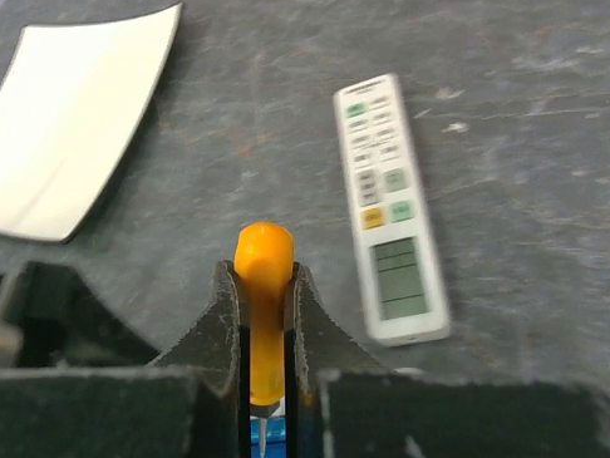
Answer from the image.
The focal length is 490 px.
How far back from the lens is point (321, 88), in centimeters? about 32.1 centimeters
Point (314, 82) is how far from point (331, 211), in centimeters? about 10.0 centimeters
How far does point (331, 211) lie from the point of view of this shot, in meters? about 0.280 meters
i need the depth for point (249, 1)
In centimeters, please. about 38.9 centimeters
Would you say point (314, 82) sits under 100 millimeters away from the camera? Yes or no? no
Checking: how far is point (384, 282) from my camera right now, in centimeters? about 23.2 centimeters
